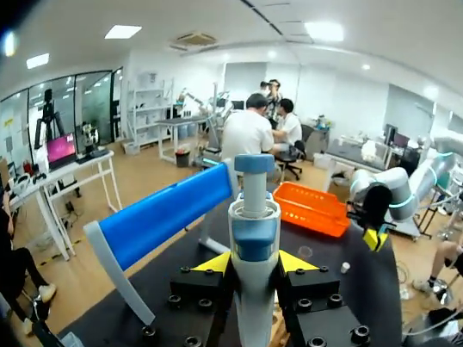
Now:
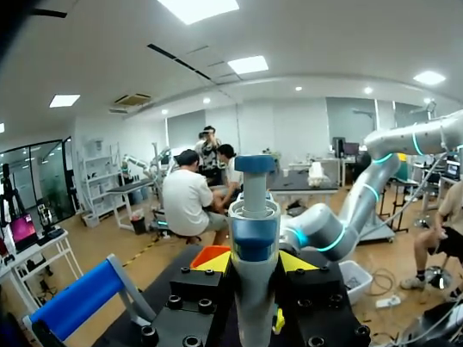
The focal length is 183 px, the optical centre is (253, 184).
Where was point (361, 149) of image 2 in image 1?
[409, 144]
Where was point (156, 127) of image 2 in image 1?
[214, 69]
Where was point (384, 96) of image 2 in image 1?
[444, 103]
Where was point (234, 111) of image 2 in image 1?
[297, 71]
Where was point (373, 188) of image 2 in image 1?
[435, 172]
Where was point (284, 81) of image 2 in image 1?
[354, 56]
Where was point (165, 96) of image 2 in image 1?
[231, 42]
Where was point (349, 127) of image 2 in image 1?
[405, 120]
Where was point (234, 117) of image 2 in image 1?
[295, 77]
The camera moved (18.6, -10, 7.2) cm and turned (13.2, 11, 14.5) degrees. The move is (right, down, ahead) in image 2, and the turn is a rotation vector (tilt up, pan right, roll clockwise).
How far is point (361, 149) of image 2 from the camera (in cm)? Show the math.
Match in image 1: (409, 144)
Lens distortion: too large to triangulate
Depth: about 460.5 cm
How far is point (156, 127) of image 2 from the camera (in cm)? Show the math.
Match in image 1: (214, 69)
Lens distortion: too large to triangulate
Depth: about 542.1 cm
